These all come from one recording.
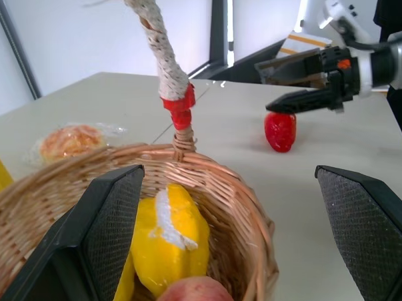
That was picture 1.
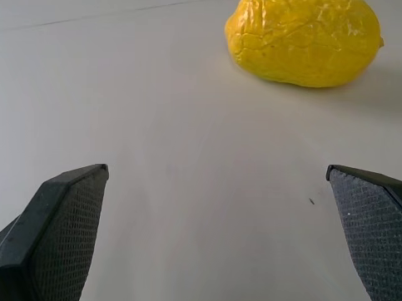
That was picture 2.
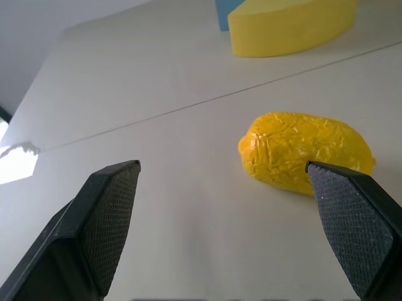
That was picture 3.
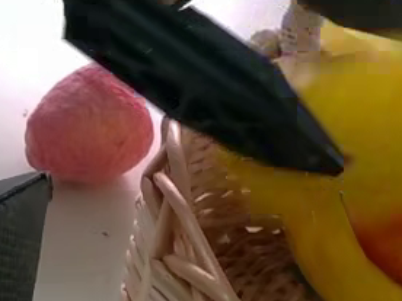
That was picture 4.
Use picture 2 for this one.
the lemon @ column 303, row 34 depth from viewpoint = 6.6 inches
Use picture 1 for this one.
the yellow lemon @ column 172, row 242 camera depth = 7.7 inches
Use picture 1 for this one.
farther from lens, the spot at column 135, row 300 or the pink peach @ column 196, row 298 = the spot at column 135, row 300
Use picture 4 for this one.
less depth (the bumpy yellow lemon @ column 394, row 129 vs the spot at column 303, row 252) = the bumpy yellow lemon @ column 394, row 129
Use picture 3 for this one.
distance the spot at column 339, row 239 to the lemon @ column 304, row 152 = 2.7 inches
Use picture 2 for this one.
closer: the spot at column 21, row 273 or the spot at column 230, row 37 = the spot at column 21, row 273
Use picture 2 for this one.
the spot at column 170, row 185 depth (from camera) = 5.8 inches
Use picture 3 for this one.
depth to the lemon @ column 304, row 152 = 5.5 inches
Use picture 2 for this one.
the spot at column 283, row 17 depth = 6.6 inches
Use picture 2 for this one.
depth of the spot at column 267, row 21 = 6.8 inches
